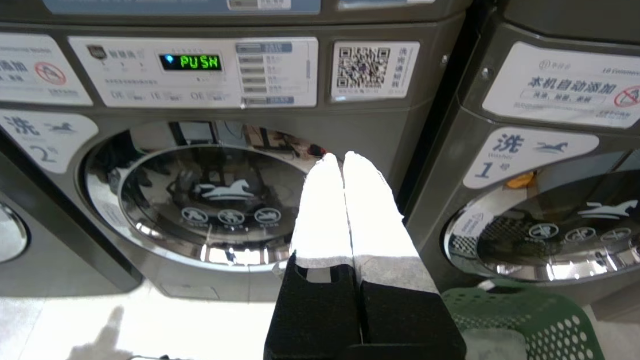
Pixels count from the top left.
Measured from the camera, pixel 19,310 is 114.0 centimetres away.
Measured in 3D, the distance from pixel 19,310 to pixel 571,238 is 153.8 centimetres.
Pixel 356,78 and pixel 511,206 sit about 39.5 centimetres from each other.
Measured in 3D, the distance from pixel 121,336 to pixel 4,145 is 72.5 centimetres.
